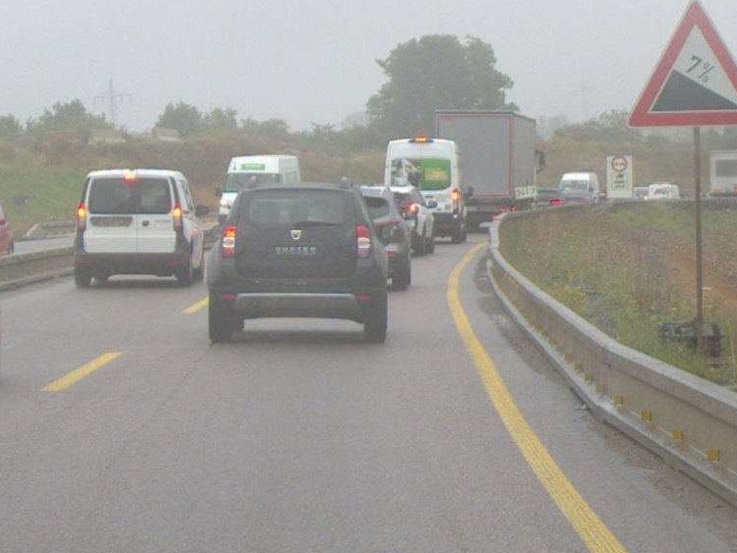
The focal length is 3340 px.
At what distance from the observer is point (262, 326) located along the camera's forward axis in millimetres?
33229

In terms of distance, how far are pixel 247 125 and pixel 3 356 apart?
399 inches

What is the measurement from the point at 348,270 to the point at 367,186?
5.49 metres

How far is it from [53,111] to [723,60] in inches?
256

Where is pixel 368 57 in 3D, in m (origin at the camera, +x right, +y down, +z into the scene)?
(-0.01, -1.76, 27.02)

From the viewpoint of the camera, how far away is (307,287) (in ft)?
108

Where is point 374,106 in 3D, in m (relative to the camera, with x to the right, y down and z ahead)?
(0.05, -1.36, 27.05)

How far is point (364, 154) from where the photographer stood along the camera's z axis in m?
27.1

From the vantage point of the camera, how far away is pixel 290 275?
32.8 m

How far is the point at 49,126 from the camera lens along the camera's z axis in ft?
75.0

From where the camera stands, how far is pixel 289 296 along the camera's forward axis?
32.6 meters

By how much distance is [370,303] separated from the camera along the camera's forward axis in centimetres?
3270

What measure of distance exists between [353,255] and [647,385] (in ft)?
34.5

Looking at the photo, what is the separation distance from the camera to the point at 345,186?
27108mm

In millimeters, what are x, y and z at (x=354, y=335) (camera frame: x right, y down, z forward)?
(-113, 467, 27039)

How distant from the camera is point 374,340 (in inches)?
1288
